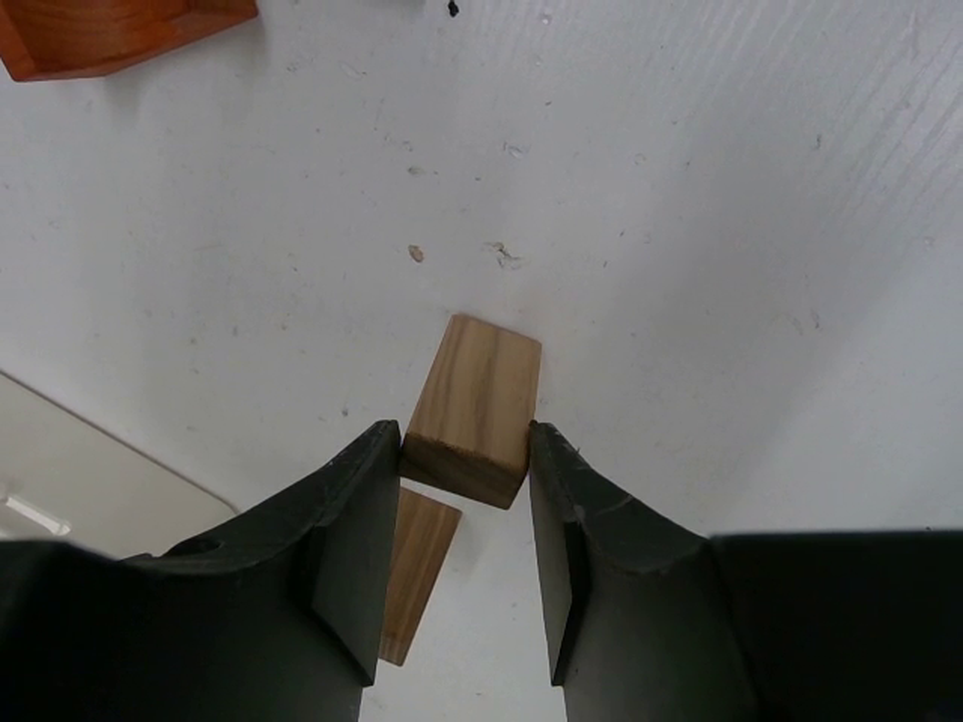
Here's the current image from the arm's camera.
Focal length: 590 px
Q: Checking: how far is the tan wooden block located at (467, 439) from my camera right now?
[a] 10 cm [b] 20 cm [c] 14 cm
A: c
